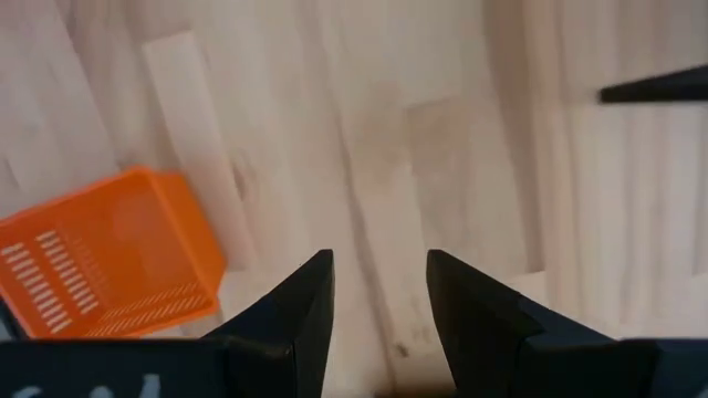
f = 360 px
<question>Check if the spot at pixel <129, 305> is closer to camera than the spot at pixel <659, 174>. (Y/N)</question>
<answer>N</answer>
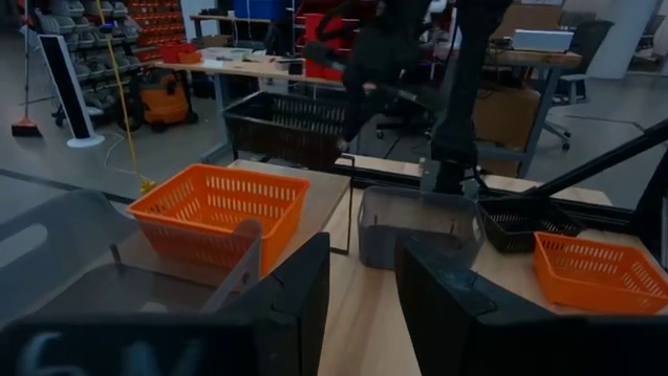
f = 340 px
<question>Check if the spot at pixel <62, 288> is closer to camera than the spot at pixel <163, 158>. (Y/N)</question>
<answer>Y</answer>
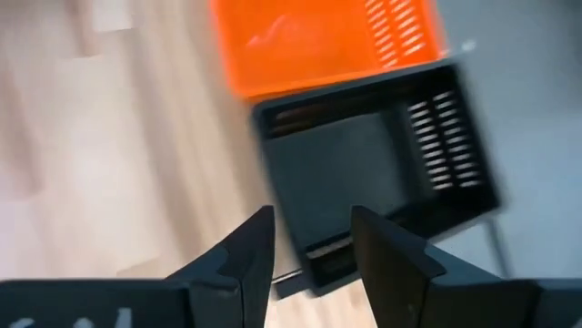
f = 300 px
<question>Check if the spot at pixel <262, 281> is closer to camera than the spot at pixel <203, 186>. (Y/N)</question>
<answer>Y</answer>
